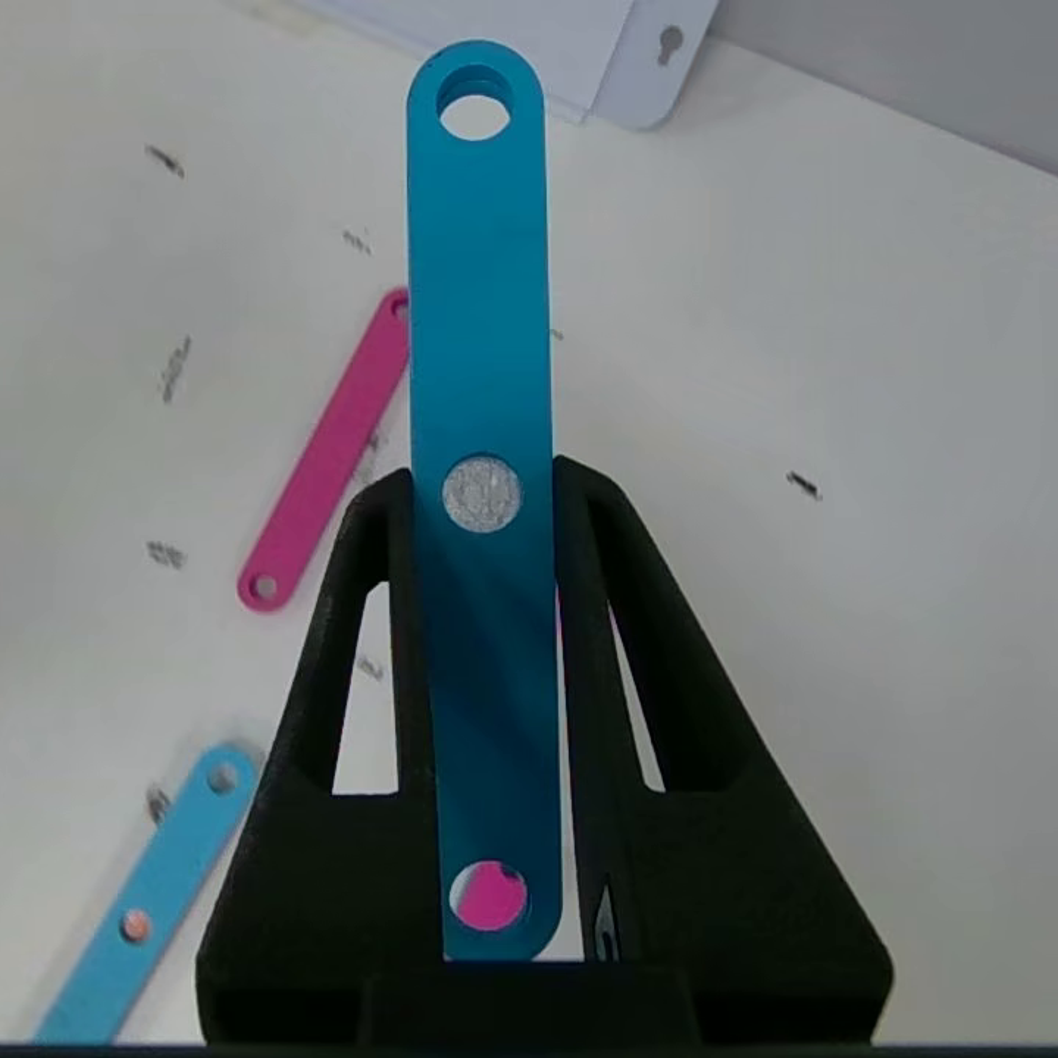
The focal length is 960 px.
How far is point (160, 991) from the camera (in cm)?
29.0
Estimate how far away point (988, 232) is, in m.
0.363
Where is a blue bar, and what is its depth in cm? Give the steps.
Location: (481, 485)
Endpoints: (414, 502), (551, 499)
Span in pixels = √((551 - 414)² + (502 - 499)²) = 137 px
True span ≈ 1.8 cm
Depth = focal length · true span / span in pixels = 960 · 1.8 / 137 = 12.6 cm
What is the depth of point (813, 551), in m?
0.329
